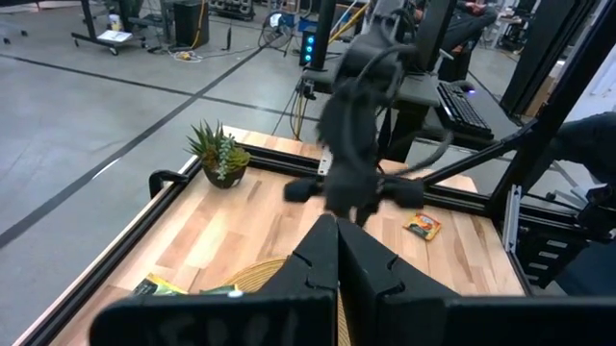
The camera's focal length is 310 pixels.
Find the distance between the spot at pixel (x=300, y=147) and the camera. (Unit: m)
0.906 meters
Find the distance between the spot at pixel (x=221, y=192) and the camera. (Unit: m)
0.701 meters
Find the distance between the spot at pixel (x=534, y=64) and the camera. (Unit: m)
3.452 meters
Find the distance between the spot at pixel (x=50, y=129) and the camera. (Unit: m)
2.309 meters
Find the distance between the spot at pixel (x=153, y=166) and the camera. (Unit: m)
2.114 meters
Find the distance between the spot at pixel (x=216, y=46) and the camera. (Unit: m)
4.553 meters
